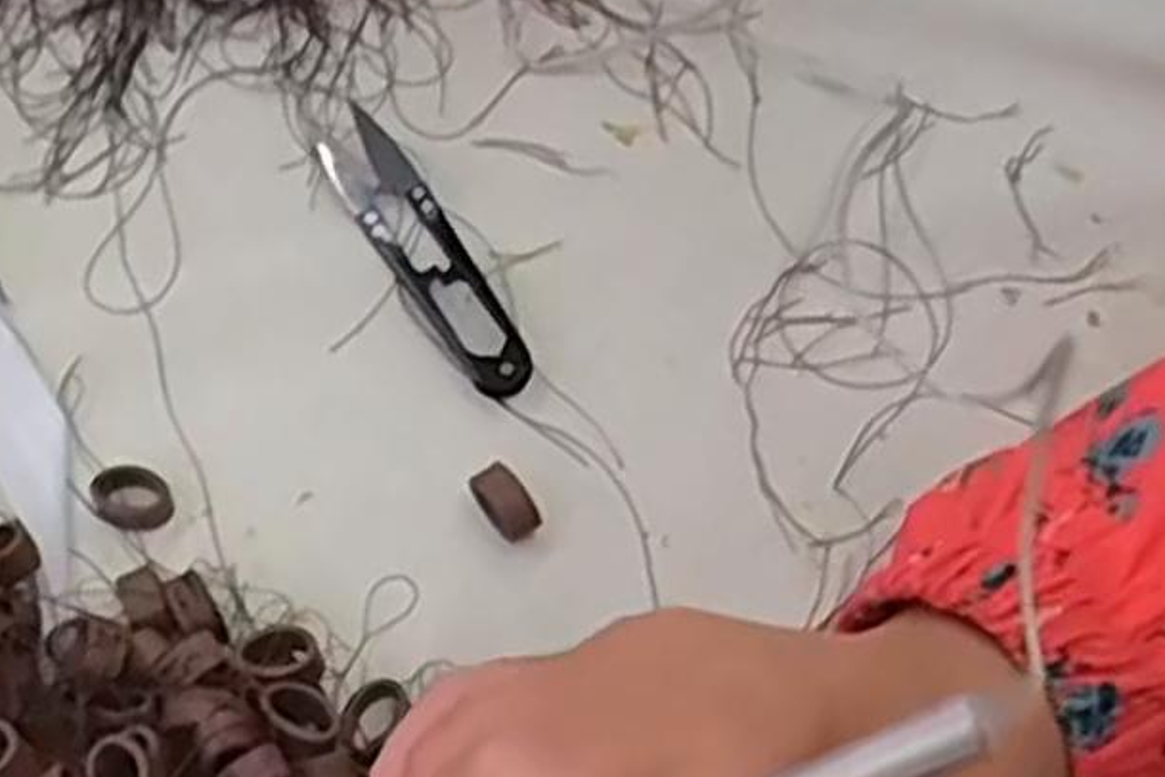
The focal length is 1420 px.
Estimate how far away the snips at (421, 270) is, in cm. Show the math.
Edges: (347, 107), (525, 387)
True size ≈ 9.5 cm
Size in the image = √((525 - 347)² + (387 - 107)²) = 332 px
Depth = focal length × true size / size in the image = 1420 × 9.5 / 332 = 40.6 cm
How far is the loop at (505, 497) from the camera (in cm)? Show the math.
Edges: (482, 469), (529, 539)
True size ≈ 2.2 cm
Size in the image = √((529 - 482)² + (539 - 469)²) = 84 px
Depth = focal length × true size / size in the image = 1420 × 2.2 / 84 = 37.2 cm
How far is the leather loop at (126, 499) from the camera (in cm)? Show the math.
Edges: (88, 499), (173, 499)
True size ≈ 2.3 cm
Size in the image = 173 - 88 = 85 px
Depth = focal length × true size / size in the image = 1420 × 2.3 / 85 = 38.4 cm
